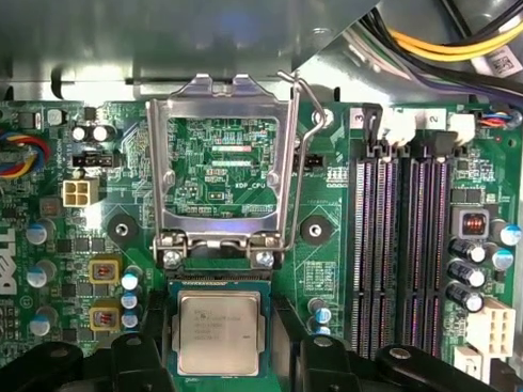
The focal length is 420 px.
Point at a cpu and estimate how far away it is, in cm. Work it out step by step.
Pixel: (218, 332)
Edge pixels: (219, 281), (219, 376)
Apparent size = 376 - 281 = 95 px
Actual size ≈ 3.6 cm
Depth = focal length · actual size / apparent size = 420 · 3.6 / 95 = 15.9 cm
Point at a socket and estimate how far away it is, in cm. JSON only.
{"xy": [218, 275], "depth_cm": 15.9}
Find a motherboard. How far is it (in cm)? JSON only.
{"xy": [2, 232], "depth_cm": 16.5}
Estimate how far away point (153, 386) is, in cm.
8.7
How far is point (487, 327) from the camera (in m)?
0.155
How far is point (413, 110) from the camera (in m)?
0.162
